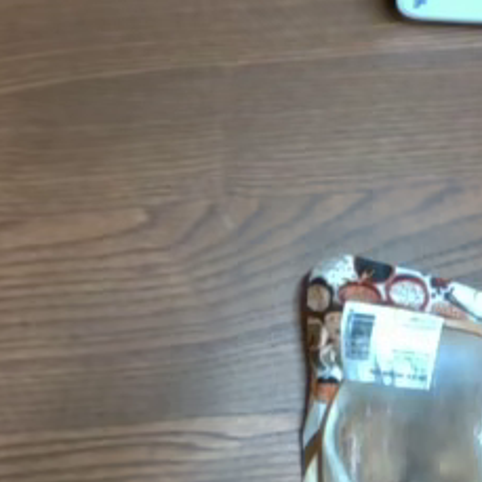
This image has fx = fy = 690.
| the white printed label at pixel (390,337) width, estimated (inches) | 1.8 |
